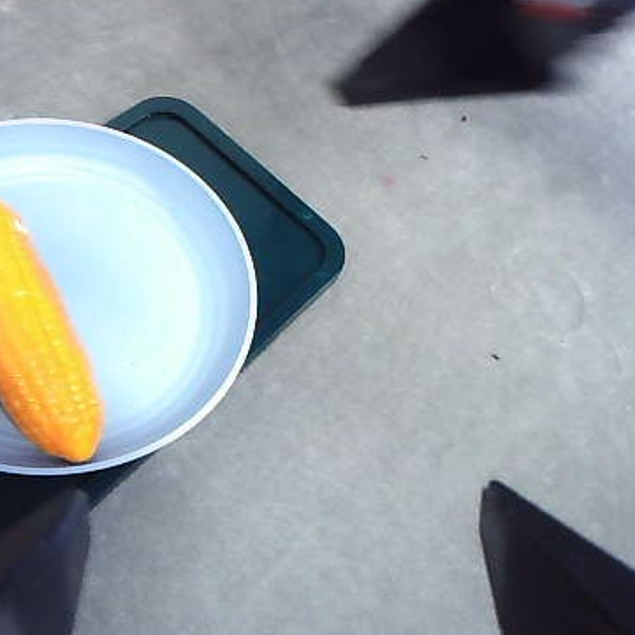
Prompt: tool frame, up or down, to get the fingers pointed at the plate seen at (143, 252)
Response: down

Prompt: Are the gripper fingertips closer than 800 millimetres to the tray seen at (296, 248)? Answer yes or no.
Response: yes

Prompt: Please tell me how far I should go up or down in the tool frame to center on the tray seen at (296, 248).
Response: 61 millimetres down

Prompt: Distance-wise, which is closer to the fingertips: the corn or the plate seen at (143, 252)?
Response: corn

